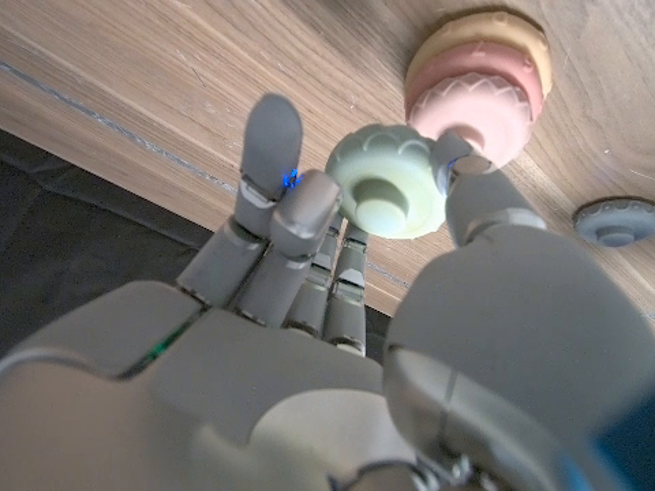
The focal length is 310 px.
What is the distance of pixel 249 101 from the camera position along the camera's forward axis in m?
0.308

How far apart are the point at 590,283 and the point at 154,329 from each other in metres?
0.084

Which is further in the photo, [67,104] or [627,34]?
[67,104]

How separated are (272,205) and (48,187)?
70.6cm

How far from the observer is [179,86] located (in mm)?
318

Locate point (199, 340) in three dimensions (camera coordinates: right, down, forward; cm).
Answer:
(-2.8, 1.9, 6.5)

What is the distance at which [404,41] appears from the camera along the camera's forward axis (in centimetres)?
21.3

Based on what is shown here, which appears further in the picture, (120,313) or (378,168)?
(378,168)

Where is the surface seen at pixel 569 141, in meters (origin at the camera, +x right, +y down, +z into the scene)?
(0.188, -0.074, 0.239)

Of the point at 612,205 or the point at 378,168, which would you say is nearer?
the point at 378,168

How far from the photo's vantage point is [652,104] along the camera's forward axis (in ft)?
0.655

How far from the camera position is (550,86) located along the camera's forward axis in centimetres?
19.7

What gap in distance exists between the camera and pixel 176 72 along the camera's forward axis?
0.304m

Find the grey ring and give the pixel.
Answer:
[617, 220]

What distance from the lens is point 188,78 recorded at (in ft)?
0.997

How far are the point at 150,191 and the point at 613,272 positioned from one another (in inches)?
29.46

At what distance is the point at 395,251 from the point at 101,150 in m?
0.511

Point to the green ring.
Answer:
[384, 194]

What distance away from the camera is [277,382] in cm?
6.1
